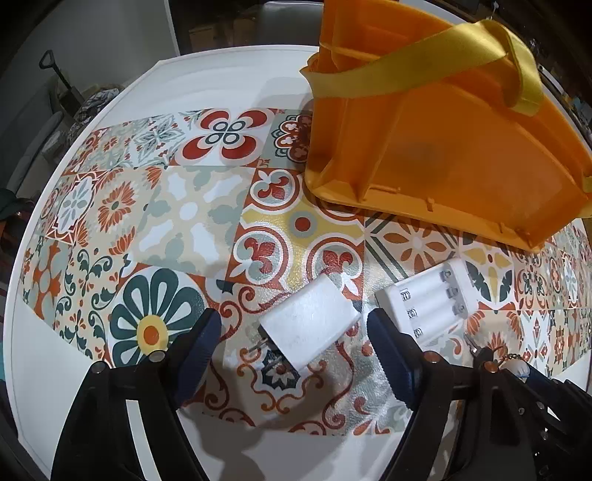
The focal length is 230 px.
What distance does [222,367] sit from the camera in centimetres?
12.6

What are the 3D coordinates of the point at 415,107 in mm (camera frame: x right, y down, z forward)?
(58, -69, 81)

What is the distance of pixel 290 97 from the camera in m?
0.24

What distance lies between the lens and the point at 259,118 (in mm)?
216

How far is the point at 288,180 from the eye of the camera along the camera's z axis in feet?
0.59

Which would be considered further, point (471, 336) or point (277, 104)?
point (277, 104)

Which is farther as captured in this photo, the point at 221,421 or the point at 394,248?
the point at 394,248

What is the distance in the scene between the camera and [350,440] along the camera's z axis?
0.11 m

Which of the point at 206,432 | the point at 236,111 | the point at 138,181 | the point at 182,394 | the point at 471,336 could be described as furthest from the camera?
the point at 236,111

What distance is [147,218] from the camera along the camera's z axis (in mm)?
166

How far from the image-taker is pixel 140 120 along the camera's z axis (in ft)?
0.75

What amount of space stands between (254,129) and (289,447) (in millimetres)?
274

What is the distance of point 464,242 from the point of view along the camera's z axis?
0.16 metres

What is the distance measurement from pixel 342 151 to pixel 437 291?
11.8 centimetres

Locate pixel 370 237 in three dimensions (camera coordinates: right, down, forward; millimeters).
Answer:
(57, -10, 162)

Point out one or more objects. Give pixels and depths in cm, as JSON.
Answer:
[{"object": "white plug adapter", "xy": [311, 326], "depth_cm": 11.5}, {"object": "white battery charger", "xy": [426, 300], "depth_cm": 13.7}, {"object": "patterned tile mat", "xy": [192, 215], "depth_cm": 16.6}]

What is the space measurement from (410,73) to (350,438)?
197mm

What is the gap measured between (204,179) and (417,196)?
17.8 cm
